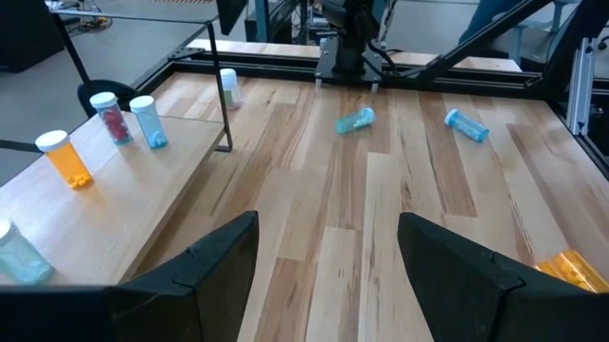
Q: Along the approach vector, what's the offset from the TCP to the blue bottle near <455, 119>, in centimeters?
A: 38.6
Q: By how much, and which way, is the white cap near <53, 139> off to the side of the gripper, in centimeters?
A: 26.0 left
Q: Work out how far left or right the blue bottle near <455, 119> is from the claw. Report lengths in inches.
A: 8.7 right
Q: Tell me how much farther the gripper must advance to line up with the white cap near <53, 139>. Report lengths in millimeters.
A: 197
